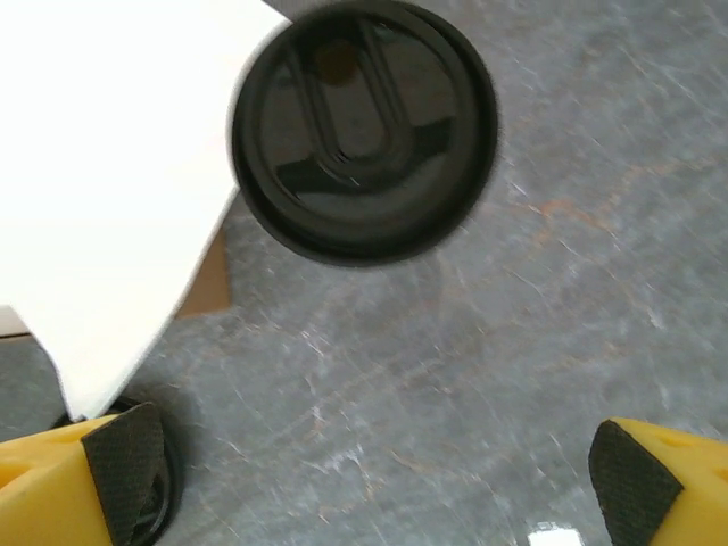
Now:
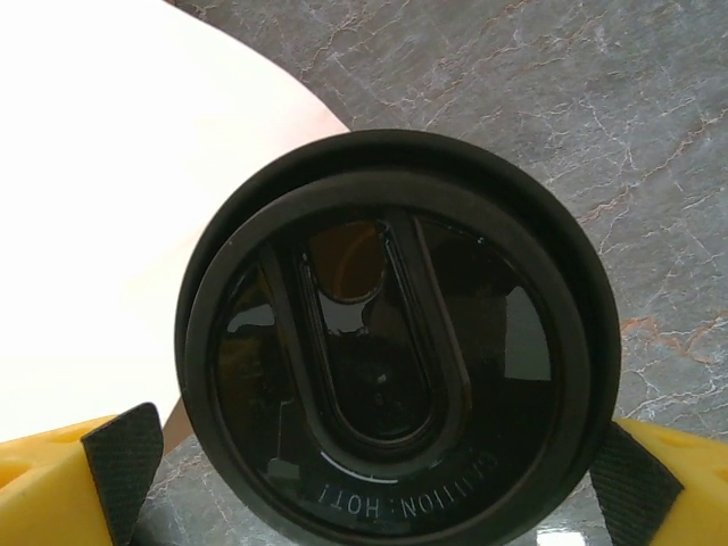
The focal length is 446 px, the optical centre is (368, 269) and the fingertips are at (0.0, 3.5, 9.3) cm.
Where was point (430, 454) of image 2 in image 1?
[387, 158]
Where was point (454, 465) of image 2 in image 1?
[402, 164]
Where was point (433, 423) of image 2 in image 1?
[387, 141]
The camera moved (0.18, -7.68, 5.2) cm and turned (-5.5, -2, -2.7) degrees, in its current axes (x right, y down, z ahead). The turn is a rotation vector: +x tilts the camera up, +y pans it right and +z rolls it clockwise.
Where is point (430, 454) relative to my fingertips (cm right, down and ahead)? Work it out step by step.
In image 1: (387, 158)
Lens distortion: small
Corrected for the turn = (387, 158) rotated by (5.5, 2, 2.7) degrees = (410, 112)
Shift in y = 112 − 454 = -342 px
Pixels from centre = 112 − 269 = -157 px
Depth = (focal length × move down − pixels from centre × move ahead) ÷ shift = (446 × (-7.68) − (-157) × 5.2) ÷ (-342) = (-3425.28 − (-816.4)) ÷ (-342) = -2608.88 ÷ (-342) = 7.6 cm
Right of the camera = (x − centre x) × depth ÷ focal length = (430 − 368) × 7.6 ÷ 446 = 1.1 cm
Down from the camera = (y − centre y) × depth ÷ focal length = (454 − 269) × 7.6 ÷ 446 = 3.2 cm
From the fingertips = (right, down, depth) − fingertips = (1.1, 3.2, 7.6) − (0.0, 3.5, 9.3) = (1.1, -0.3, -1.7) cm
Between the fingers? maybe
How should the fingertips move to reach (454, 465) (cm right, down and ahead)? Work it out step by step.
In image 1: (402, 164)
Lens distortion: small
Corrected for the turn = (402, 164) rotated by (5.5, 2, 2.7) degrees = (425, 119)
Shift in y = 119 − 465 = -346 px
Pixels from centre = 119 − 269 = -150 px
Depth = (focal length × move down − pixels from centre × move ahead) ÷ shift = (446 × (-7.68) − (-150) × 5.2) ÷ (-346) = (-3425.28 − (-780)) ÷ (-346) = -2645.28 ÷ (-346) = 7.6 cm
Right of the camera = (x − centre x) × depth ÷ focal length = (454 − 368) × 7.6 ÷ 446 = 1.5 cm
Down from the camera = (y − centre y) × depth ÷ focal length = (465 − 269) × 7.6 ÷ 446 = 3.3 cm
From the fingertips = (right, down, depth) − fingertips = (1.5, 3.3, 7.6) − (0.0, 3.5, 9.3) = (1.5, -0.2, -1.7) cm
Between the fingers? yes
